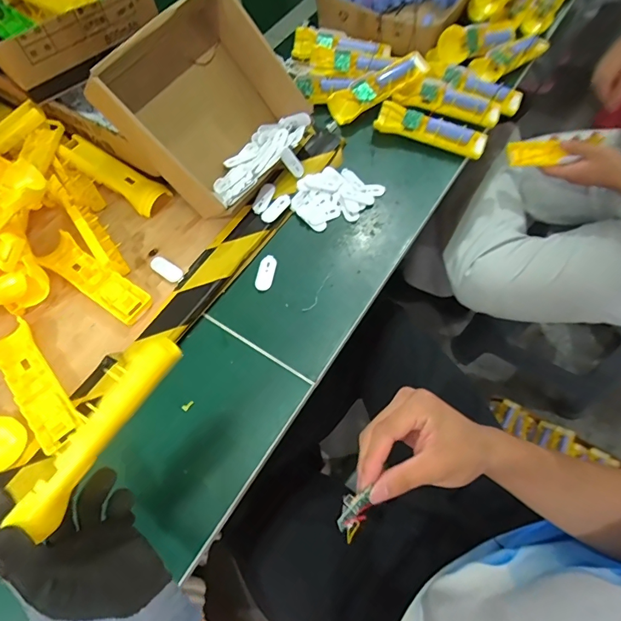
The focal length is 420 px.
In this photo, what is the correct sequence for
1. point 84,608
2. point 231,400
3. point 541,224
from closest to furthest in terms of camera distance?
point 84,608
point 231,400
point 541,224

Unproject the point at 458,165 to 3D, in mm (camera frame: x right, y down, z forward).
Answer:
(225, -221, 646)

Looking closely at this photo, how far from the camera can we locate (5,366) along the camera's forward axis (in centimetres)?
46.3

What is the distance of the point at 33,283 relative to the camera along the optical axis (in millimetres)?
488

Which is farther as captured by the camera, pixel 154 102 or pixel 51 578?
pixel 154 102

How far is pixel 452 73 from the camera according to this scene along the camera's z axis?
0.652 metres

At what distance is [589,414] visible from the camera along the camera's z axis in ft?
3.996

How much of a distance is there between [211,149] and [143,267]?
0.180m

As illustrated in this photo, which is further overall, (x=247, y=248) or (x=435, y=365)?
(x=435, y=365)

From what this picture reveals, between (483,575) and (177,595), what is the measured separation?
30.6cm

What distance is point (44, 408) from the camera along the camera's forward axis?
17.34 inches

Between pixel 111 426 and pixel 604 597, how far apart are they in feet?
1.201

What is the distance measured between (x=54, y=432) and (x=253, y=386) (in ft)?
0.672

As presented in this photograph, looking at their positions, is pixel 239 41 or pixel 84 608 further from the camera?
pixel 239 41

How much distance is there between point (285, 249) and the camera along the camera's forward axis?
0.548 metres

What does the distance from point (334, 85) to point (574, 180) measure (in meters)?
0.446

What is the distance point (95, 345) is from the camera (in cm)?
48.6

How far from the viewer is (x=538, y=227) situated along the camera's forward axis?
94.5cm

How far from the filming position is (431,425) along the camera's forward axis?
0.340m

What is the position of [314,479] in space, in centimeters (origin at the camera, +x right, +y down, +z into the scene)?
(0.6, 24.2, 60.8)

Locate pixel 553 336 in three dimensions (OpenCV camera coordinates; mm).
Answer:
(745, 80, 1299)

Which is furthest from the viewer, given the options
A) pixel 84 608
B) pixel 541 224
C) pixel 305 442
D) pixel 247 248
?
pixel 541 224

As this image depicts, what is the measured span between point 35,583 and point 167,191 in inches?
17.83
